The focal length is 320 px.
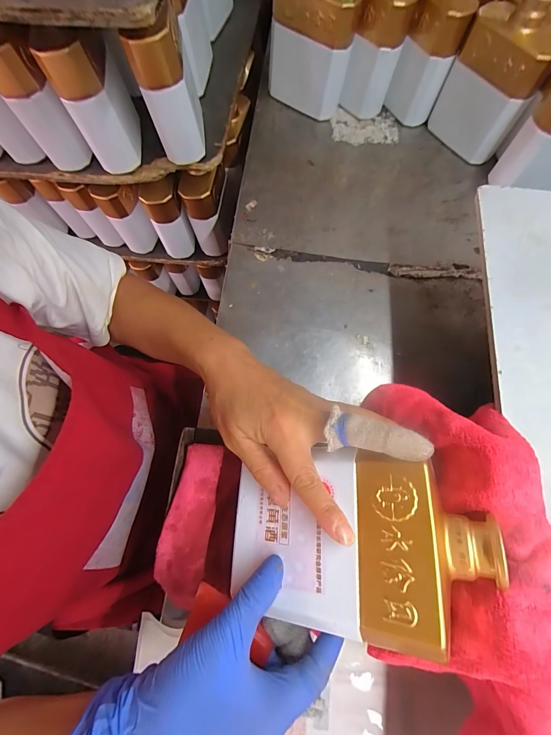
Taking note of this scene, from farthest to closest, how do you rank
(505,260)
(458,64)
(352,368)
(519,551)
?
1. (458,64)
2. (352,368)
3. (505,260)
4. (519,551)

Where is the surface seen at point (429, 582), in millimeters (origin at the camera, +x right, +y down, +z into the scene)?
(84, 117, 174)

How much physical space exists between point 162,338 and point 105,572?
22.9 centimetres

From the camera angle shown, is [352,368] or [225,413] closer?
[225,413]

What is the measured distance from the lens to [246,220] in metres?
0.44

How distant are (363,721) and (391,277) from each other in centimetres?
44.8

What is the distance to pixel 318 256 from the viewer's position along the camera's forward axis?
425 mm

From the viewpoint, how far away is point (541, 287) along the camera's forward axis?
266 millimetres

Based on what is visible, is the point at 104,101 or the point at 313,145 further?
the point at 313,145

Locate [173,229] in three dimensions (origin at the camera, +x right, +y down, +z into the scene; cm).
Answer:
(-17.6, -23.9, 55.4)

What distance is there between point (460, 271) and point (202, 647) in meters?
0.47

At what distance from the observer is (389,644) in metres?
0.18

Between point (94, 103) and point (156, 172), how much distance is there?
3.71 inches

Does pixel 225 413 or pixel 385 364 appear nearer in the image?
pixel 225 413

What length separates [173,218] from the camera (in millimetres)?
525

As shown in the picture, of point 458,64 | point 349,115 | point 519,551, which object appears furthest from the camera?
point 349,115

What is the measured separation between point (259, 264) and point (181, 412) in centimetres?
23.4

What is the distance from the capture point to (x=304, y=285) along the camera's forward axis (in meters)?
0.41

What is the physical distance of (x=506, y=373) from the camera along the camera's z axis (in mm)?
247

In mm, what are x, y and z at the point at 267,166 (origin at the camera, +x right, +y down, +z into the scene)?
(-11, -296, 470)

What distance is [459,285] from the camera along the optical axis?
0.41m

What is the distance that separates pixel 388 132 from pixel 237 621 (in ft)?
2.07

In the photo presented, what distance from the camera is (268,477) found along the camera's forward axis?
0.22m
